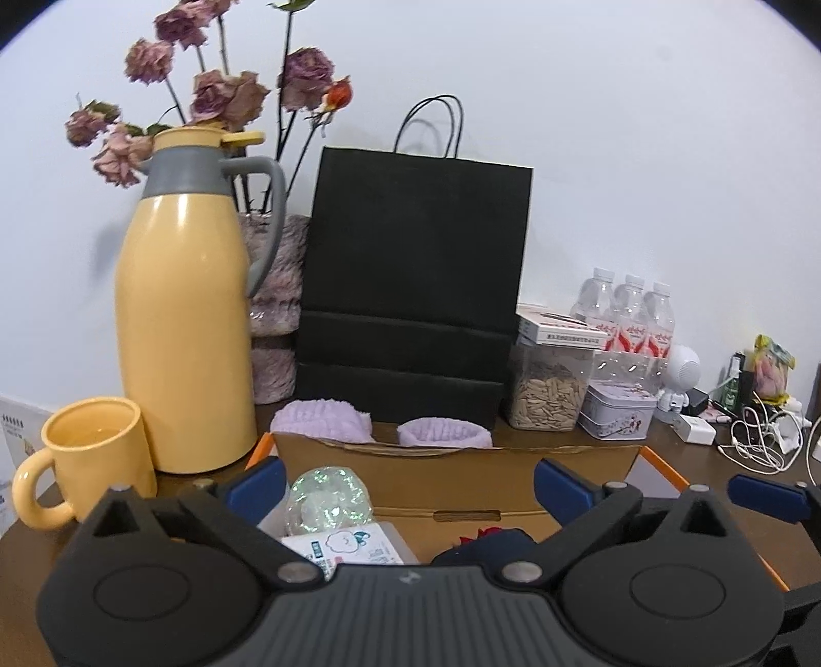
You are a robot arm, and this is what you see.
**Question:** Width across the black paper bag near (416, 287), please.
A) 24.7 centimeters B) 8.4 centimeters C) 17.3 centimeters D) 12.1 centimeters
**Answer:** A) 24.7 centimeters

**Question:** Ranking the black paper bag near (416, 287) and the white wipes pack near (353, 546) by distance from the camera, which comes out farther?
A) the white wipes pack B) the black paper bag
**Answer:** B) the black paper bag

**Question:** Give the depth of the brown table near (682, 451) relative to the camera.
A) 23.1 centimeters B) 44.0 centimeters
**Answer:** B) 44.0 centimeters

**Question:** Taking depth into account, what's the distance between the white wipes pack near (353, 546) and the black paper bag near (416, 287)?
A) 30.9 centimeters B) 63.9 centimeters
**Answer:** A) 30.9 centimeters

